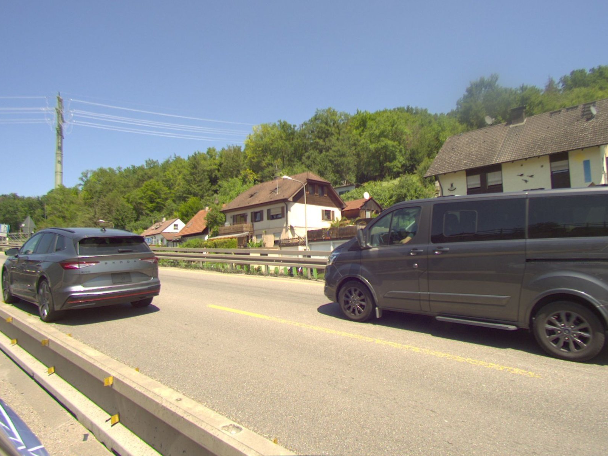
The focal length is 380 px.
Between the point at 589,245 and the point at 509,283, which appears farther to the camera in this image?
the point at 509,283

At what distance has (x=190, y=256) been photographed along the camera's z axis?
19.5 ft

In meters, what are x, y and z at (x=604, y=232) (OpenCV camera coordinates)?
(3.34, 0.05, 4.20)

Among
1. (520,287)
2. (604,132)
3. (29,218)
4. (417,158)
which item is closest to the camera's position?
(520,287)

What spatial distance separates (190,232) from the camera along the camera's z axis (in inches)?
2315

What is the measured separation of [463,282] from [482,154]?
107ft

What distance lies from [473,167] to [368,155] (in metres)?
45.7

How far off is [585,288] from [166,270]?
17.4ft

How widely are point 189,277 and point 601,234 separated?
17.5 feet

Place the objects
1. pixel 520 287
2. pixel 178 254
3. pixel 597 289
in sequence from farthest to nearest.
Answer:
pixel 178 254, pixel 520 287, pixel 597 289

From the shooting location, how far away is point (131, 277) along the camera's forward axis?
5.16m

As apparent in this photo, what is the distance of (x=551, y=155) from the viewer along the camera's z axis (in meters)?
29.3

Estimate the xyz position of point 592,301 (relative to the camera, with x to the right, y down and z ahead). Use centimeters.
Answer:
(314, 77, 411)

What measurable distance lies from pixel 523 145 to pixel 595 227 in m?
31.8

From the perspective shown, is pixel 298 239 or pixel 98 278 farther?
pixel 298 239

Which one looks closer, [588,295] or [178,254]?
[588,295]

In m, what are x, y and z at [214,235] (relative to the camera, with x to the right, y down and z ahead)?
(-12.40, 1.02, 52.42)

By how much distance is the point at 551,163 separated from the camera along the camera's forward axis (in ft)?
96.3

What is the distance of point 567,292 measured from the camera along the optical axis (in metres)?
4.28

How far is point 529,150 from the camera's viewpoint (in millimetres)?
30453

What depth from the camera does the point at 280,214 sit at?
41.7 m

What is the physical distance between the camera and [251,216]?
4518 cm

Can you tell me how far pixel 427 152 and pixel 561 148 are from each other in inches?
1975
